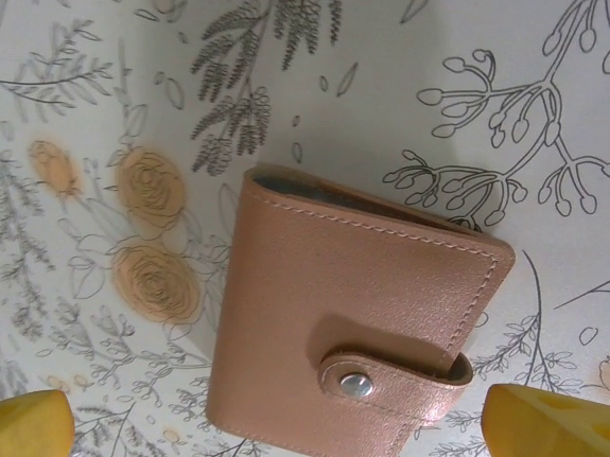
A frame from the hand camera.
The snapped-shut card holder is roughly 7.8 cm across.
The distance from the snapped-shut card holder at <356, 296> to the silver snap at <356, 384> is 2.9 cm.
The range from the camera to the silver snap is 12.4 cm.
